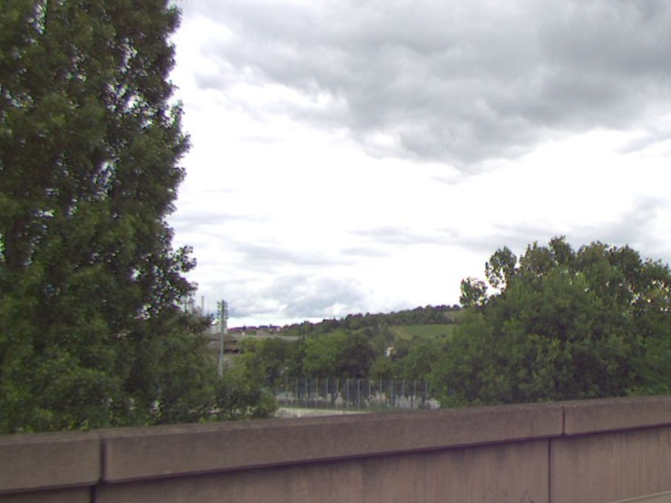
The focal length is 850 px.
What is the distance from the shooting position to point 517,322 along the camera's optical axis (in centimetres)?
4160

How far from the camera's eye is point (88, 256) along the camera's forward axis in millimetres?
14563

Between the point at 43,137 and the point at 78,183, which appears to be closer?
the point at 43,137

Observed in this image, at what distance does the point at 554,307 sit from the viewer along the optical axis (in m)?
40.9

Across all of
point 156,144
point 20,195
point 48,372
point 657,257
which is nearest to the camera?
point 48,372

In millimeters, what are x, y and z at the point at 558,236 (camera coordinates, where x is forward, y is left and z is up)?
(51062, -13721, 918)

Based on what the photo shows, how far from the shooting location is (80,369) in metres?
13.6

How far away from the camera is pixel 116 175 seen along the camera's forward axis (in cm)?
1523

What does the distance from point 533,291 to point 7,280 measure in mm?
31766

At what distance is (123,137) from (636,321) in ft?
122

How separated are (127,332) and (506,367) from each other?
97.1 ft

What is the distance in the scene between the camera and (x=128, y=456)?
50.6 feet

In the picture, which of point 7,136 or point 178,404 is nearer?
point 7,136

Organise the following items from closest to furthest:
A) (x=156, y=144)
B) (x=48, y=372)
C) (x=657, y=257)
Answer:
1. (x=48, y=372)
2. (x=156, y=144)
3. (x=657, y=257)

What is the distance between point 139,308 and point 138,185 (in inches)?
113

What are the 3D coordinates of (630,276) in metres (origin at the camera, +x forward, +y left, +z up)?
(52.36, -18.89, -1.49)

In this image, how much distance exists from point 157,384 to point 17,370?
12.8ft

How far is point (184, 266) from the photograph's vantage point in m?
16.3

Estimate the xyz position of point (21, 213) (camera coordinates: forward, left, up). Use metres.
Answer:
(14.13, 4.84, 0.53)

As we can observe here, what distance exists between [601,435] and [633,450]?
0.42 metres

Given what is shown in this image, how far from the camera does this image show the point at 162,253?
17.7m

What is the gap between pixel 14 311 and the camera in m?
13.9

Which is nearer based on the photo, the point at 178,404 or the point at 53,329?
the point at 53,329
